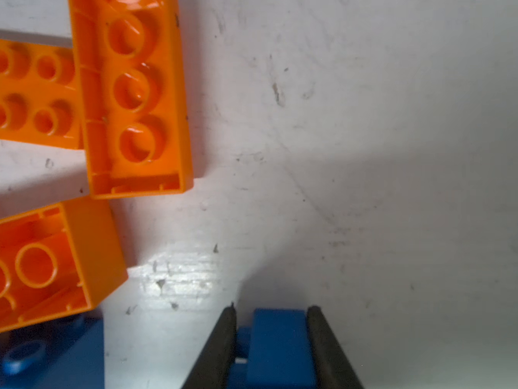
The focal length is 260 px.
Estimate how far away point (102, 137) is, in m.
0.087
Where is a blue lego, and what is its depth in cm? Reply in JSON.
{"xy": [46, 369], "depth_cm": 7.9}
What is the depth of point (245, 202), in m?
0.096
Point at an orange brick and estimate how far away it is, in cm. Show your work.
Position in the image: (128, 56)
Opposite edges: (79, 91), (183, 81)
Size in the image = √((183 - 79)² + (91 - 81)²) = 104 px
Real size ≈ 3.2 cm
Distance = focal length · real size / size in the image = 260 · 3.2 / 104 = 8.0 cm
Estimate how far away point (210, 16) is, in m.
0.092
